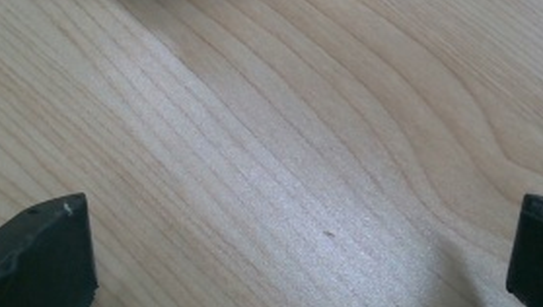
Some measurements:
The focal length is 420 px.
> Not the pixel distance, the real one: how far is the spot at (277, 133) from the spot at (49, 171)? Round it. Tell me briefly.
Measured in 3D, the distance from the spot at (277, 133) to the spot at (49, 171) is 6cm.
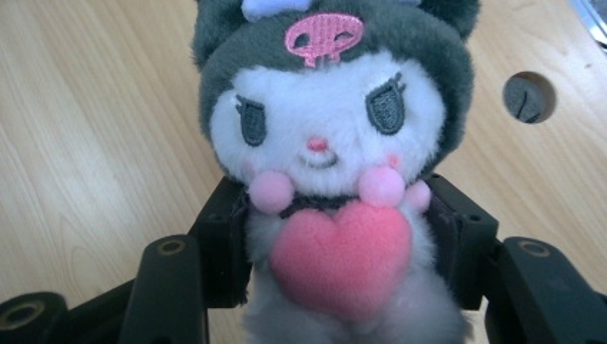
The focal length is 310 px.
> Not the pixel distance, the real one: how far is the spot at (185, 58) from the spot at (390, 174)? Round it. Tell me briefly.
Measured in 3D, the distance from the spot at (185, 58) to the spot at (390, 174) is 27cm.
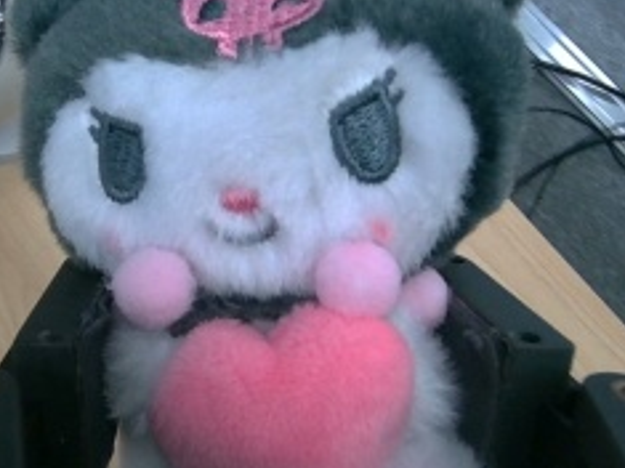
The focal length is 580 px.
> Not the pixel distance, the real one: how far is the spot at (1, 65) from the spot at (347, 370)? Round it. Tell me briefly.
Measured in 3D, the distance from the spot at (1, 65) to the spot at (347, 370) is 25cm.
